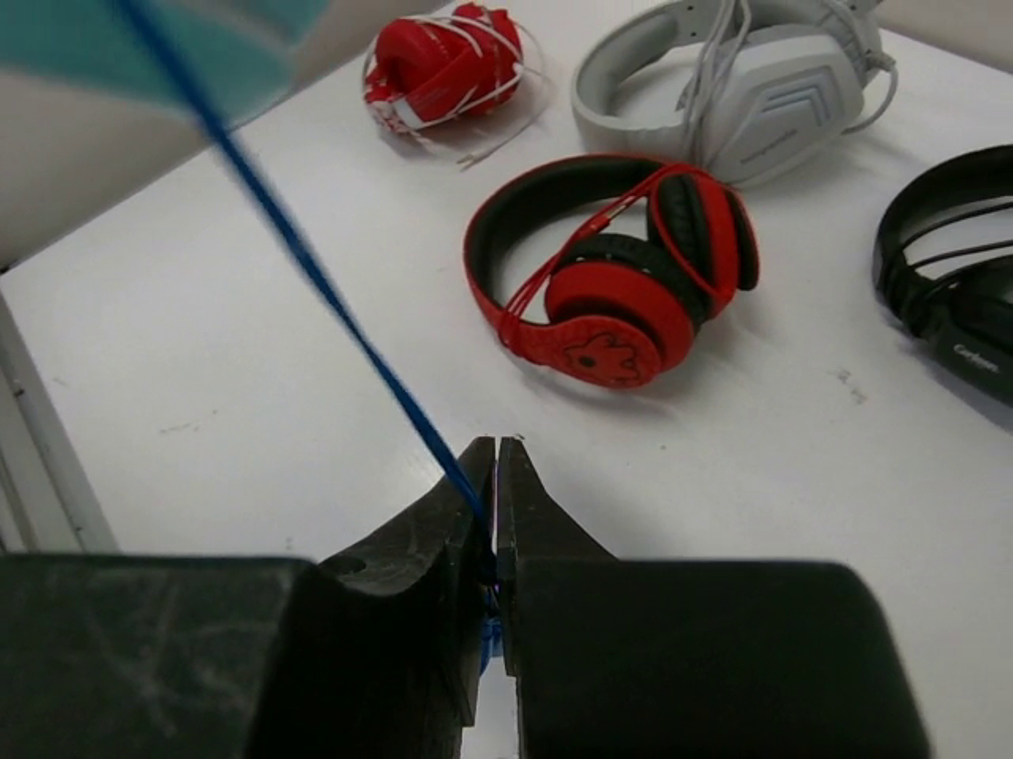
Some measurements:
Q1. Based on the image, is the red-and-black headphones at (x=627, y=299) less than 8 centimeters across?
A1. No

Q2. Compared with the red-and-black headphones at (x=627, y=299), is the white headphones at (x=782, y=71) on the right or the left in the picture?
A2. right

